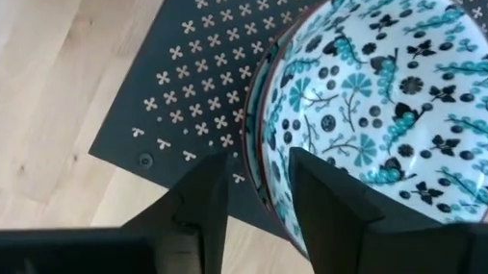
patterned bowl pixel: x=378, y=111
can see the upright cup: No.
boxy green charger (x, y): Boxy green charger not found.
